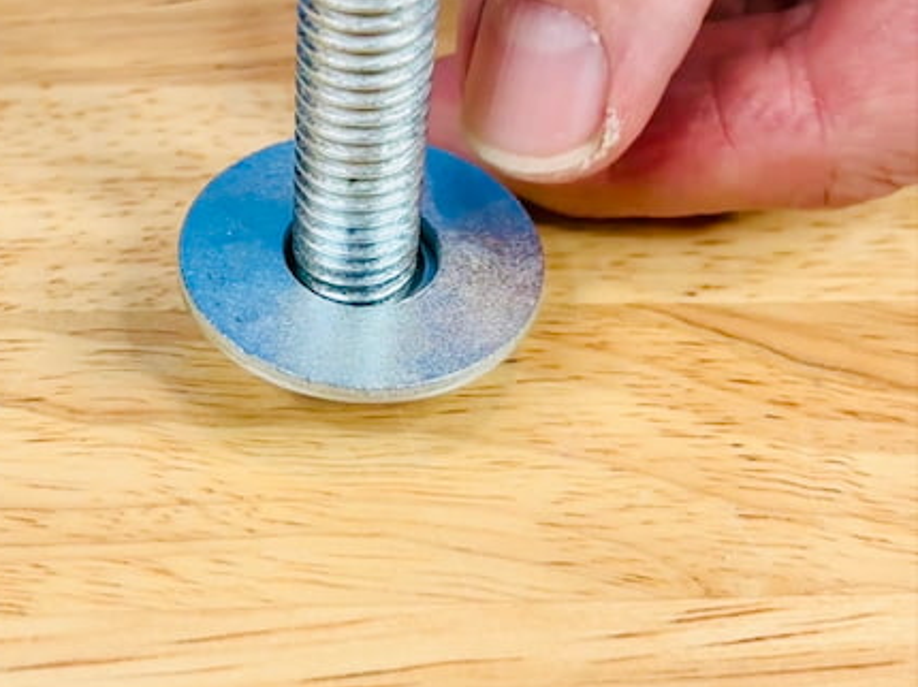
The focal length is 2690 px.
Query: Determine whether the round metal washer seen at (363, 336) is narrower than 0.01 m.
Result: No.
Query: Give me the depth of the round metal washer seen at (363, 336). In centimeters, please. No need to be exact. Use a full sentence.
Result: Relative to the camera, the round metal washer seen at (363, 336) sits at a depth of 25 cm.
